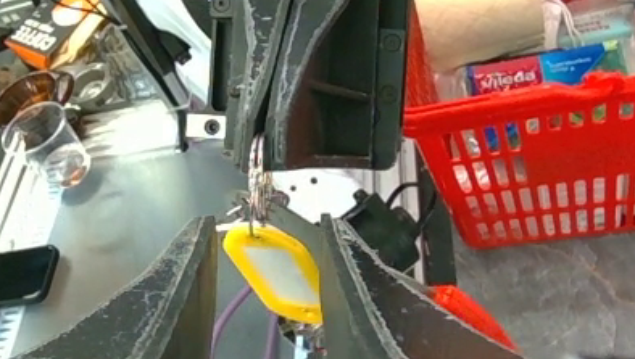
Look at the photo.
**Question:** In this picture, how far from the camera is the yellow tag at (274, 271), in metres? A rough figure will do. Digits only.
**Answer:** 0.16

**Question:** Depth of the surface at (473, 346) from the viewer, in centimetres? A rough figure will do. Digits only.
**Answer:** 8

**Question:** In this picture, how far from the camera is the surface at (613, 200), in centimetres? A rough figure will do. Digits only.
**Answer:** 61

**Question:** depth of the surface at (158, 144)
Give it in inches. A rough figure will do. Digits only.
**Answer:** 36

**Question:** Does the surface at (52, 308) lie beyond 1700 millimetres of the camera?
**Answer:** No.

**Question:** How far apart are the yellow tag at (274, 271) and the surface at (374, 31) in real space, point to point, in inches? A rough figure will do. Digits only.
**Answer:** 4

